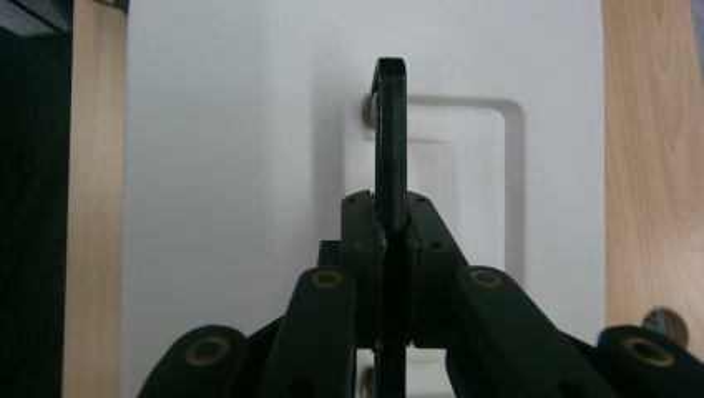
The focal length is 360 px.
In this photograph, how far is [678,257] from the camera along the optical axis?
0.336 meters

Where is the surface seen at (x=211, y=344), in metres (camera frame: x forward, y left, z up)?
(0.060, 0.023, -0.025)

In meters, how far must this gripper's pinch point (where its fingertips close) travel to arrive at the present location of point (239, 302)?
0.092

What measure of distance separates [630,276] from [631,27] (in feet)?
0.808

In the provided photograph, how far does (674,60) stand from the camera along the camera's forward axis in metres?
0.359

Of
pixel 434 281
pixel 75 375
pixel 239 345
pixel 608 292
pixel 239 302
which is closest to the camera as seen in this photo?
pixel 239 345

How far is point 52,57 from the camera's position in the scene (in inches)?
14.02

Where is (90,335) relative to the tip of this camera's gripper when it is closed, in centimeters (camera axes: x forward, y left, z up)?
(17.0, 21.4, -10.2)

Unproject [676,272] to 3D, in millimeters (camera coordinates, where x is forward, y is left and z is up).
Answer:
(335, -304, -69)

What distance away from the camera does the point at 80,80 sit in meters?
0.303

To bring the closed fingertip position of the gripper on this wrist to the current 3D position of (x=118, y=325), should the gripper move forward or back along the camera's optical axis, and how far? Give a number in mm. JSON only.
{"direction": "forward", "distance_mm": 173}

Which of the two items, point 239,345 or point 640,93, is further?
point 640,93

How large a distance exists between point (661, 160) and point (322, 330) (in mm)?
421

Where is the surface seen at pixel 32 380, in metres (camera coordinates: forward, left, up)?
(0.303, 0.269, -0.154)

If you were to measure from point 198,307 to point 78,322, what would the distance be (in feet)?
0.627

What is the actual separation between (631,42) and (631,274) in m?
0.229

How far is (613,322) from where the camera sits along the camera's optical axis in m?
0.324

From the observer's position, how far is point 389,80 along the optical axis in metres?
0.092

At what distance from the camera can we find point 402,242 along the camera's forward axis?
93 mm

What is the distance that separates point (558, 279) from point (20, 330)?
407mm

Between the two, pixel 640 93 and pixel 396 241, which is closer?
pixel 396 241

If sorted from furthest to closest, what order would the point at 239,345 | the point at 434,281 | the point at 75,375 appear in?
the point at 75,375 > the point at 434,281 > the point at 239,345

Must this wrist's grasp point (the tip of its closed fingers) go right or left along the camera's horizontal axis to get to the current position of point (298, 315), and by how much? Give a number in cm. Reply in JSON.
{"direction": "left", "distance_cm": 1.8}

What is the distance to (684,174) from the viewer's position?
0.346 meters

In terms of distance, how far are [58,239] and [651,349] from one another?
398 millimetres

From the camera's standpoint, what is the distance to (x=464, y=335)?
69 mm

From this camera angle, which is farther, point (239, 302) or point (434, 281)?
point (239, 302)
